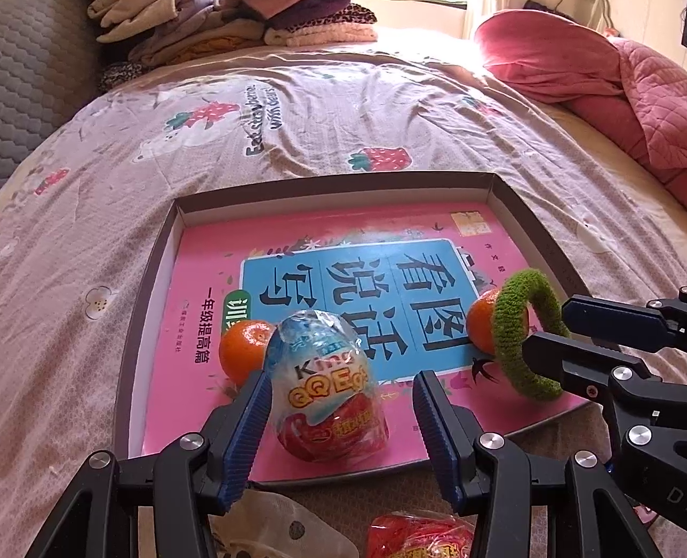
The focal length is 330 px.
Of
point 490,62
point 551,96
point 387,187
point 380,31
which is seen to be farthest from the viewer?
point 380,31

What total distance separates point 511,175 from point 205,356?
0.374 metres

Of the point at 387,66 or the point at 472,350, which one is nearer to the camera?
the point at 472,350

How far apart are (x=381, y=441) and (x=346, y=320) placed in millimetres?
86

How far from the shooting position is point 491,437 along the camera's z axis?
0.246 feet

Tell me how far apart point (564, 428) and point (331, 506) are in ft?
0.493

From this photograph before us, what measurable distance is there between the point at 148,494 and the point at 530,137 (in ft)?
1.885

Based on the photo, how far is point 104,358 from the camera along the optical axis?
0.185m

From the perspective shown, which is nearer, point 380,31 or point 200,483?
point 200,483

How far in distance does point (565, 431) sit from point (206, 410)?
0.223m

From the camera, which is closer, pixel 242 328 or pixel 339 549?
pixel 339 549

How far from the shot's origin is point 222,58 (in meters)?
0.788

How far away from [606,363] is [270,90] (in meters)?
0.584

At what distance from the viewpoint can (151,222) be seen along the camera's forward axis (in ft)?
0.888

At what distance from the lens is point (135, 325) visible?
17.8cm

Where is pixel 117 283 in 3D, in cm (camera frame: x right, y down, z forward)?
(-18.7, 0.2, 22.7)

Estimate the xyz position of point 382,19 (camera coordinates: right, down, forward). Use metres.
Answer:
(0.308, -2.114, 2.052)

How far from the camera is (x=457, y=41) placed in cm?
105.0

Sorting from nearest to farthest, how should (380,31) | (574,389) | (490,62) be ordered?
(574,389)
(490,62)
(380,31)

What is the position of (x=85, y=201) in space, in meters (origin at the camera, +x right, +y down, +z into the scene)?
(-0.315, -0.098, 0.303)

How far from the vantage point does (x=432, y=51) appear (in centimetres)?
79.6

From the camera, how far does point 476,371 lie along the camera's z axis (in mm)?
186

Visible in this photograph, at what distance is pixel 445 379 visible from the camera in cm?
18.3
